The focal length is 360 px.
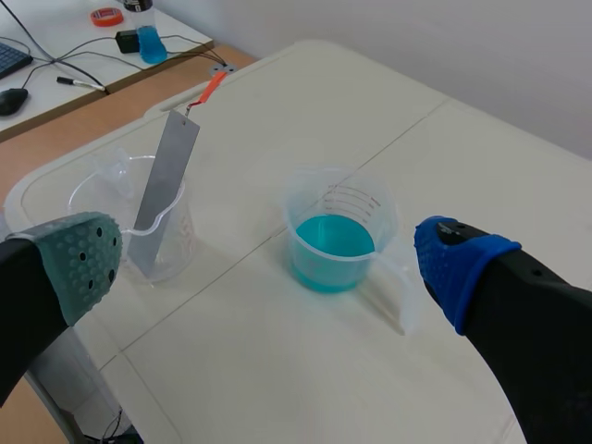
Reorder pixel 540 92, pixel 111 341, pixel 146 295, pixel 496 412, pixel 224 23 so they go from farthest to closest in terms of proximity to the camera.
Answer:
pixel 224 23
pixel 540 92
pixel 146 295
pixel 111 341
pixel 496 412

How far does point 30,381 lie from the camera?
48.7cm

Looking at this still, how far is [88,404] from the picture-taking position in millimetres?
1084

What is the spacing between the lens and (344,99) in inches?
20.49

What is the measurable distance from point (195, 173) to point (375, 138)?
0.754 feet

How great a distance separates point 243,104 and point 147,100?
0.490 m

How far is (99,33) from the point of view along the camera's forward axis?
1058 mm

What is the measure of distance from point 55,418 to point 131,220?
0.311m

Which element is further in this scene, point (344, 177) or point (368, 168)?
point (368, 168)

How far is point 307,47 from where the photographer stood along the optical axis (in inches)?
23.88

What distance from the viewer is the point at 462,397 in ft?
0.920

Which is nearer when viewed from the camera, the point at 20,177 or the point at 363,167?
the point at 363,167

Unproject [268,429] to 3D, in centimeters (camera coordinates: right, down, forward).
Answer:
(-2.4, 15.6, 26.7)

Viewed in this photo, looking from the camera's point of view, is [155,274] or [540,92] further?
[540,92]

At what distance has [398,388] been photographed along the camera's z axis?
0.934 ft

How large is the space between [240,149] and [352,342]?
272 millimetres

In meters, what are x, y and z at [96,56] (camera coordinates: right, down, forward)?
(-0.562, -0.448, 0.981)

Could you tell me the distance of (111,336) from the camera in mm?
308

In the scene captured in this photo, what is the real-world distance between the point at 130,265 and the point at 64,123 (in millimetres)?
701

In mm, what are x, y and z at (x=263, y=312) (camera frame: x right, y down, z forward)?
(-34, 82, 324)

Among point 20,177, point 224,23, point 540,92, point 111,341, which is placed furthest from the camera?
point 224,23

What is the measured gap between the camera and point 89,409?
1.075m

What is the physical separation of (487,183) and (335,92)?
0.247 m
